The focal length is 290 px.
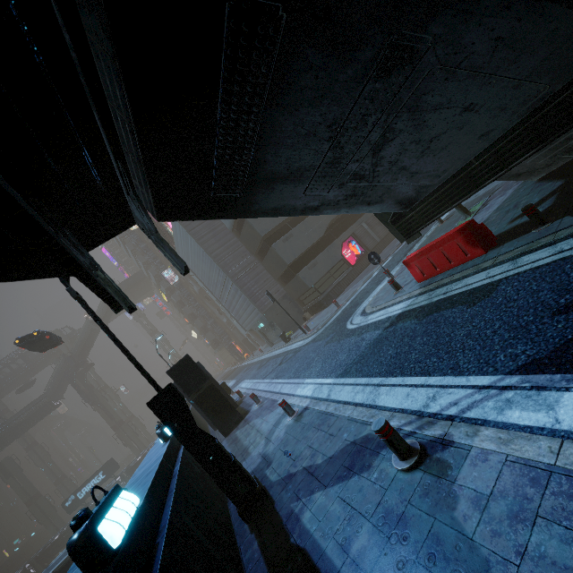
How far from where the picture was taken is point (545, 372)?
337cm

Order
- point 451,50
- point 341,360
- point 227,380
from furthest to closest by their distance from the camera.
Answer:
point 227,380 → point 341,360 → point 451,50

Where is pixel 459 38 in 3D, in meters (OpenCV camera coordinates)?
(1.90, -2.72, 3.14)

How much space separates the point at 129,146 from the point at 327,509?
19.2 ft

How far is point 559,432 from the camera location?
2.76 meters

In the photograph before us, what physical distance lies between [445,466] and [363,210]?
512 cm

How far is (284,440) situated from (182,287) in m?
40.8

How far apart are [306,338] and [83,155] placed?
51.1 feet

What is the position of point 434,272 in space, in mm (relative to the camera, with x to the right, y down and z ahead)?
(4651, -436, 8992)

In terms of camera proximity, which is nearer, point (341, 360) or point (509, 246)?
point (509, 246)

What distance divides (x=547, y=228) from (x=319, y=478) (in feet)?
22.5

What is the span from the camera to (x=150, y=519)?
3.61m

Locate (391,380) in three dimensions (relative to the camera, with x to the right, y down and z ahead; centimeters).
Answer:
(216, 194, 587)

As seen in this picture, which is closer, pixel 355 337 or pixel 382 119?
pixel 382 119

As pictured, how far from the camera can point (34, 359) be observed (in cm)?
6384

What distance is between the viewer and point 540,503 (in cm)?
240

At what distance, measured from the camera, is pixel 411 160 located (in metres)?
5.17

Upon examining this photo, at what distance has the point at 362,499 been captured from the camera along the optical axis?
3.89 meters

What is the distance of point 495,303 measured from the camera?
5.36 metres

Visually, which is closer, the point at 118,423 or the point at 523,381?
the point at 523,381

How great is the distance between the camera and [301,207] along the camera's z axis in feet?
19.5

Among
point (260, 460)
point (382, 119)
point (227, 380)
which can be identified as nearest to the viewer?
point (382, 119)

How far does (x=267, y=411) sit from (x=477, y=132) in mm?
10427
